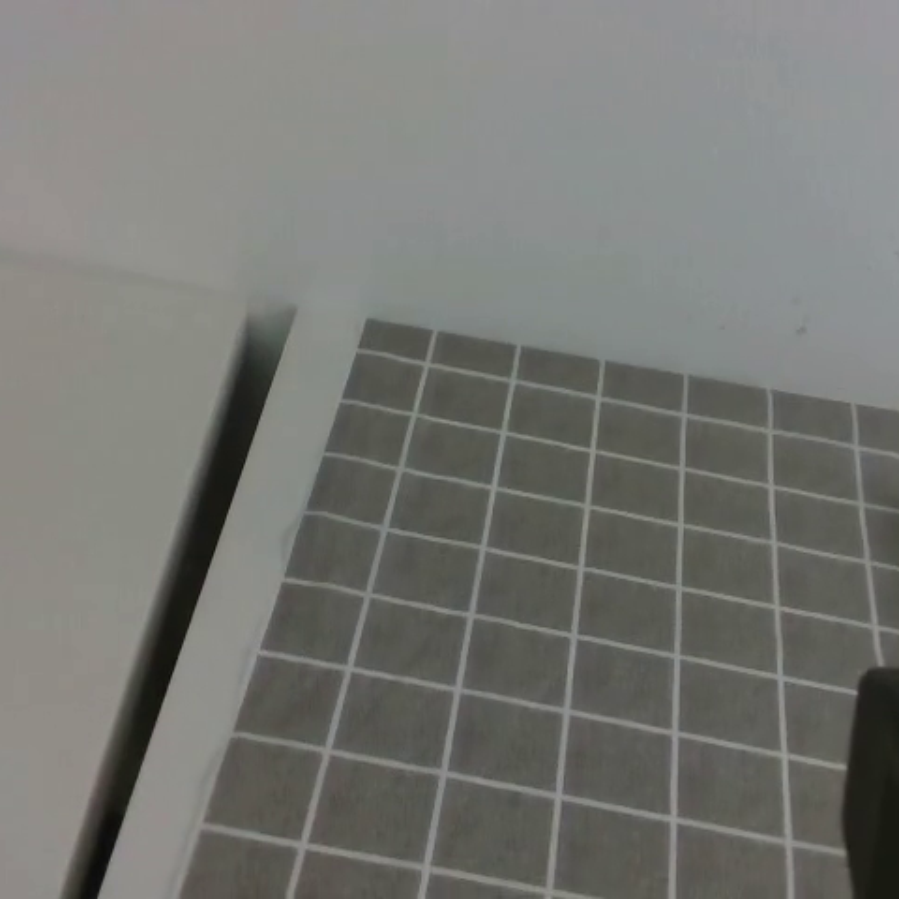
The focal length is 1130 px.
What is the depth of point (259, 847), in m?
0.467
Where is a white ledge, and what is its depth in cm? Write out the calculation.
Position in the image: (265, 560)
Edge pixels: (203, 593), (270, 616)
Apparent size = √((270 − 203)² + (616 − 593)²) = 71 px
Actual size ≈ 3.5 cm
Depth = focal length × actual size ÷ apparent size = 1130 × 3.5 ÷ 71 = 55.7 cm
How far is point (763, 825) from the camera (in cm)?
50.2
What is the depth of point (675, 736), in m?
0.527
